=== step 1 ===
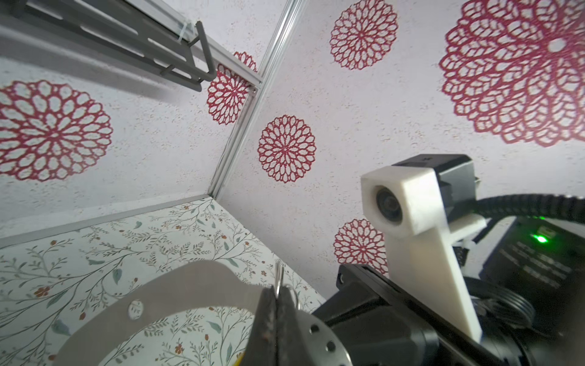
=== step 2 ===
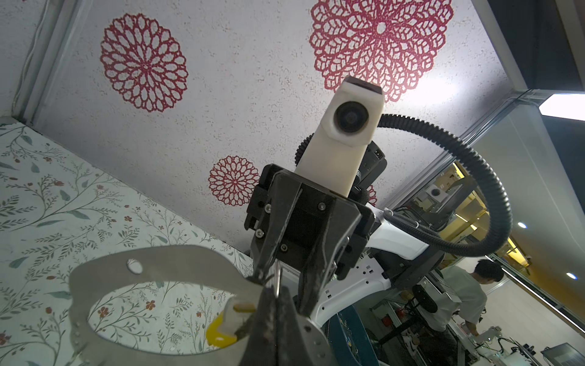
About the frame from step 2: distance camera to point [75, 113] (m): 0.559
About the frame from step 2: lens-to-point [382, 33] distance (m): 0.547
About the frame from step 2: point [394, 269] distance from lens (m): 0.429
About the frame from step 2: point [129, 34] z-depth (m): 0.503
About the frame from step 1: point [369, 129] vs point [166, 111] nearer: point [166, 111]
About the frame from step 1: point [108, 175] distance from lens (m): 0.458
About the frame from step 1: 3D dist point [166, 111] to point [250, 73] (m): 0.260
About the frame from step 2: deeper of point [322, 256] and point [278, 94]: point [278, 94]
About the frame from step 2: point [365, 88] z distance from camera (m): 0.134
